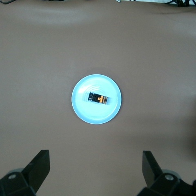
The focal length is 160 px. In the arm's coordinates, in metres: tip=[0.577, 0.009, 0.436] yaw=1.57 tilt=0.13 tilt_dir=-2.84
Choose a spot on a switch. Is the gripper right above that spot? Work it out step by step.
Switch: at (98, 98)
Going straight down, the gripper lands at: (107, 120)
Error right in the picture ≈ -0.031 m
Error up in the picture ≈ 0.083 m
Picture right, in the arm's axes = (cos(yaw), sin(yaw)) = (cos(1.57), sin(1.57)) = (0.001, 1.000)
Picture up, in the arm's axes = (-sin(yaw), cos(yaw)) = (-1.000, 0.001)
Move = error right × picture right + error up × picture up = -0.031 × (0.001, 1.000) + 0.083 × (-1.000, 0.001) = (-0.083, -0.031) m
New position = tip + move = (0.577, 0.009) + (-0.083, -0.031) = (0.494, -0.022) m
Length of the move = √((-0.083)² + (-0.031)²) = 0.089 m
Lined up (within 0.02 m)? 0.089 ≥ 0.02, so no
